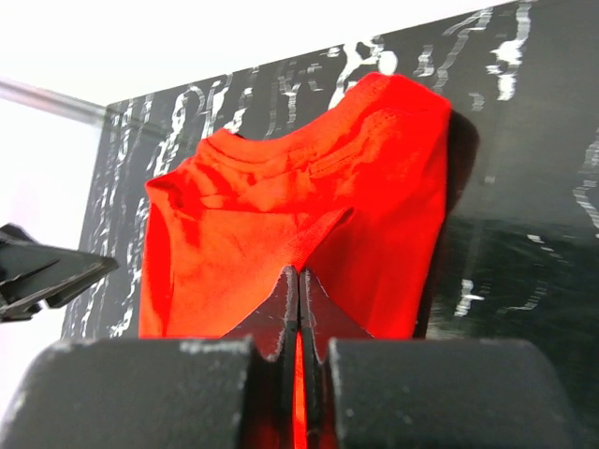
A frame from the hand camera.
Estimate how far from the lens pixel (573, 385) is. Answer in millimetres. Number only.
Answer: 127
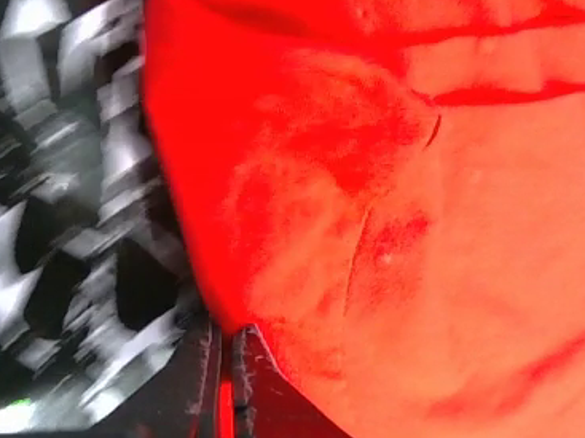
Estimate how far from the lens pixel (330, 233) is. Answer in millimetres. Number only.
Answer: 153
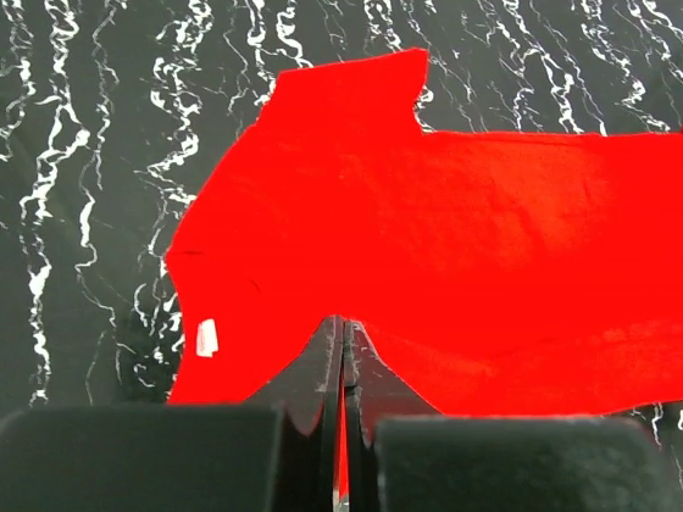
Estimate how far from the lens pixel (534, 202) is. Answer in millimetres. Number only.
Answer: 520
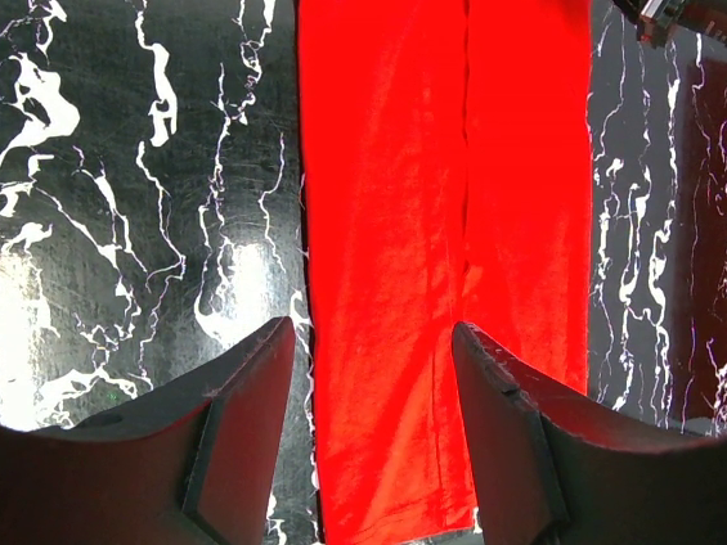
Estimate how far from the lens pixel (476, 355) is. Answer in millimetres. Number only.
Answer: 118
